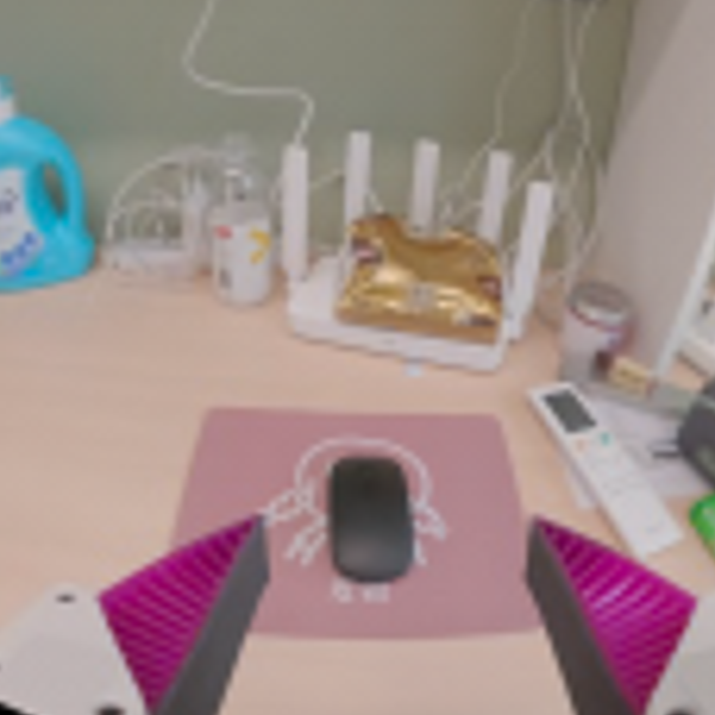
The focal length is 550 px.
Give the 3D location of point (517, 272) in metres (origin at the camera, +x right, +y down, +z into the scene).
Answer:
(0.155, -0.082, 0.516)

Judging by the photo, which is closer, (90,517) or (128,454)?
(90,517)

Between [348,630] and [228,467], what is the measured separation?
167mm

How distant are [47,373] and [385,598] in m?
0.401

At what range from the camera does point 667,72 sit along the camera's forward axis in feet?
1.438

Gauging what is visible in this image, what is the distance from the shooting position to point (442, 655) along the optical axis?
1.022 ft

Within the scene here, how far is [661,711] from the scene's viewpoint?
63 millimetres

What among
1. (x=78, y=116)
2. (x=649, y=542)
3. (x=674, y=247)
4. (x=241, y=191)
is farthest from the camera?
(x=78, y=116)

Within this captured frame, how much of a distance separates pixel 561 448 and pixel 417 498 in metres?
0.133

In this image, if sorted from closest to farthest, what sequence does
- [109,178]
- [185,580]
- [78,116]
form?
[185,580]
[78,116]
[109,178]

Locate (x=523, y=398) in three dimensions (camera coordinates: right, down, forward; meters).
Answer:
(0.157, 0.040, 0.506)

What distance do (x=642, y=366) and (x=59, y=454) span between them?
0.542 meters

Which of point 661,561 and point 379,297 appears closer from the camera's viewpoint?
point 661,561

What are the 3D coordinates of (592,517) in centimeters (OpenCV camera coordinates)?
(18.4, 13.0, 39.5)

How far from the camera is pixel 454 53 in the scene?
549 millimetres

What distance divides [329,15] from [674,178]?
411mm

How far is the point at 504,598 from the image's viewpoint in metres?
0.342

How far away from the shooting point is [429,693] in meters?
0.291

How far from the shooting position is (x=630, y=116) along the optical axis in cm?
53.5

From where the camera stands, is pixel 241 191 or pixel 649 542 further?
pixel 241 191

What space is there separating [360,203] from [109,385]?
0.332 metres

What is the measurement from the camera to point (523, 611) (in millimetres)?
334

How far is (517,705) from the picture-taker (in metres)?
0.280
